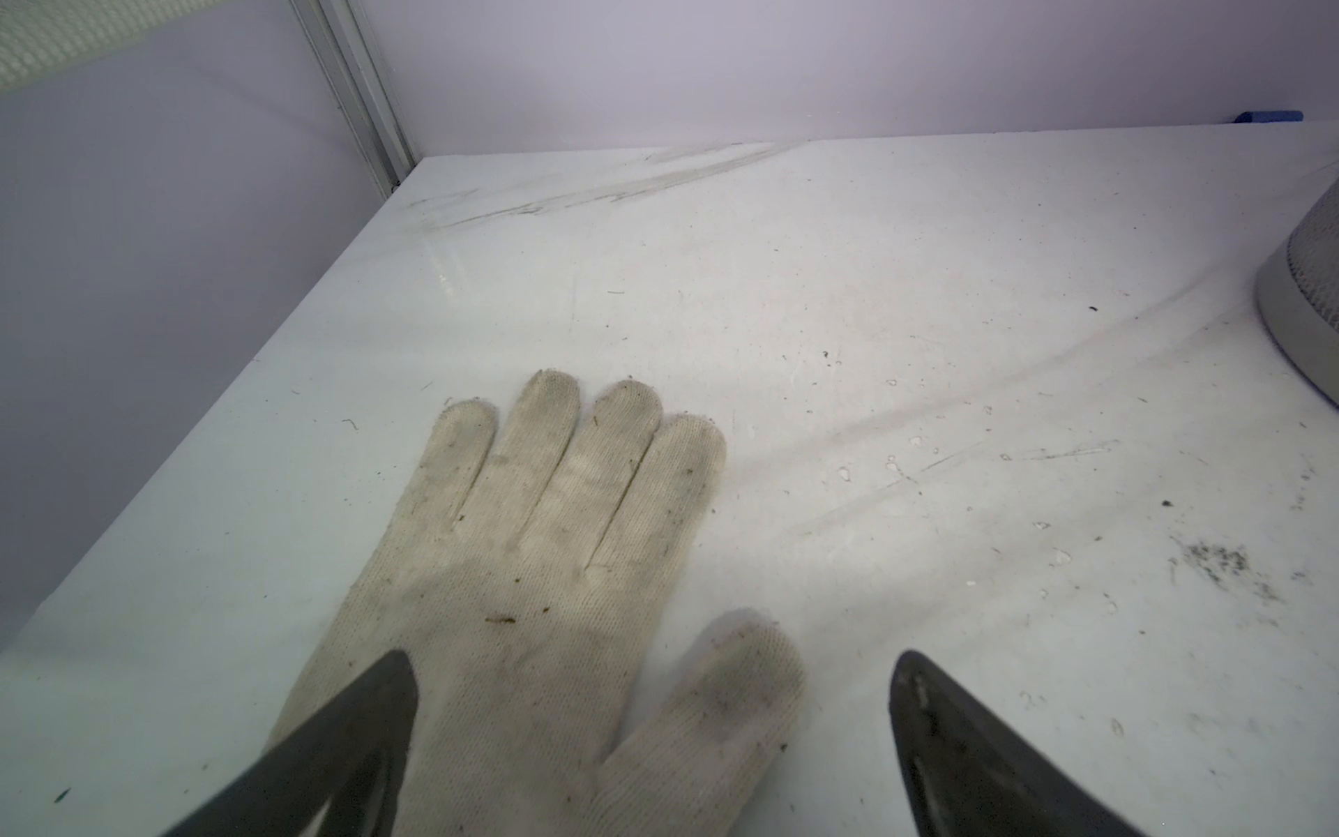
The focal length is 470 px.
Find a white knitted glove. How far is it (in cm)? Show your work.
Position in the image: (518, 577)
Edge pixels: (383, 537), (777, 750)
Apparent size = √((777 - 383)² + (750 - 537)²) = 448 px
True size ≈ 14.5 cm
Distance = focal length × true size / apparent size = 470 × 14.5 / 448 = 15.2 cm
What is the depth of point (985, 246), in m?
0.260
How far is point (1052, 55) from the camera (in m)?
0.335
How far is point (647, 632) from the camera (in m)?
0.147
